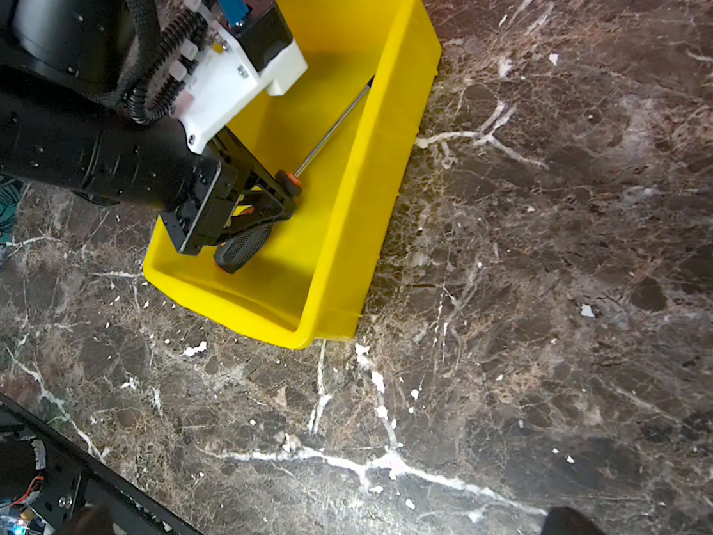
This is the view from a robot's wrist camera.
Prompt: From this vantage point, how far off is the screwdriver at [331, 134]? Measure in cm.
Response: 36.9 centimetres.

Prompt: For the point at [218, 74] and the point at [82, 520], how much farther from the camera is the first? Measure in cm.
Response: 17.3 centimetres.

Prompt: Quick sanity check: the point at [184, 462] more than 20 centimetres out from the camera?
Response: Yes.

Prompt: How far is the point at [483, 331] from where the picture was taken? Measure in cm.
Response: 28.3 centimetres.

